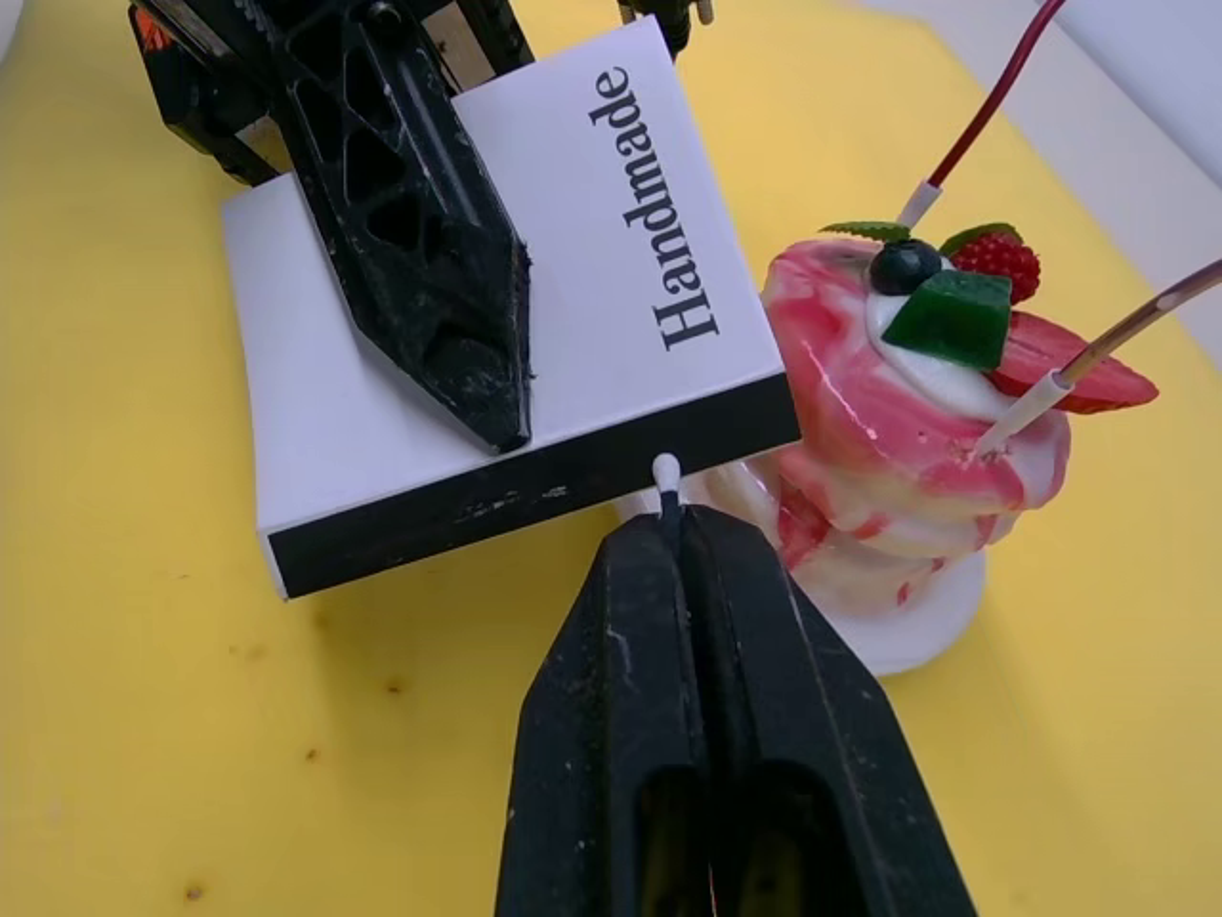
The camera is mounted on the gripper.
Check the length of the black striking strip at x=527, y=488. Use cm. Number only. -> 7.8
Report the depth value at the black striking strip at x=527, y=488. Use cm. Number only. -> 10.7
